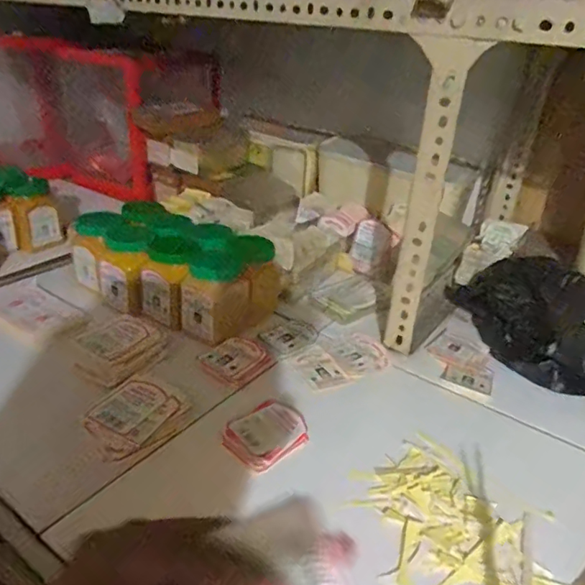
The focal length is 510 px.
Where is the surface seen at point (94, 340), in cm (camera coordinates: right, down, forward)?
(-23.4, 5.6, 60.1)

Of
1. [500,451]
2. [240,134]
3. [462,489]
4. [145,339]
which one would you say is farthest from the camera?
[240,134]

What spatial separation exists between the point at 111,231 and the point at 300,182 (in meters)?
0.455

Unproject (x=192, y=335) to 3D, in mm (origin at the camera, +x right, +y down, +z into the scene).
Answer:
(-126, 55, 644)

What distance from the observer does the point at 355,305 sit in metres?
0.747

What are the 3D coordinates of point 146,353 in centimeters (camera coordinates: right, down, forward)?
(-17.2, 7.2, 60.0)

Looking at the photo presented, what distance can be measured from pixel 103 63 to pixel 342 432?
2.764 ft

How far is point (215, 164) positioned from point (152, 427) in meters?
0.611

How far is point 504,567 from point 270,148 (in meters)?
0.831

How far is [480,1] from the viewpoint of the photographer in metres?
0.458

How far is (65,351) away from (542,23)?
58.1 cm

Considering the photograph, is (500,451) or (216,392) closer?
(216,392)

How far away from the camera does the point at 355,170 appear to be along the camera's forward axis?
2.993 ft

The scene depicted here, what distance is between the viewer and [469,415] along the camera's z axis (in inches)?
30.77

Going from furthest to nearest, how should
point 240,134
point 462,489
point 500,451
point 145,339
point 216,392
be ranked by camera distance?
point 240,134, point 500,451, point 145,339, point 216,392, point 462,489

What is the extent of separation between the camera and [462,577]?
0.396 meters

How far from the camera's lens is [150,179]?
1.042 meters

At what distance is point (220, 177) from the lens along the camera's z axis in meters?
0.981

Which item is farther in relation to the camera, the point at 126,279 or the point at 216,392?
the point at 126,279

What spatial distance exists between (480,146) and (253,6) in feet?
1.622

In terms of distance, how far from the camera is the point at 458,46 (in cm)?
48.0

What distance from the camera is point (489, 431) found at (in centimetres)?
76.5

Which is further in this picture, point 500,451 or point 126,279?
point 500,451
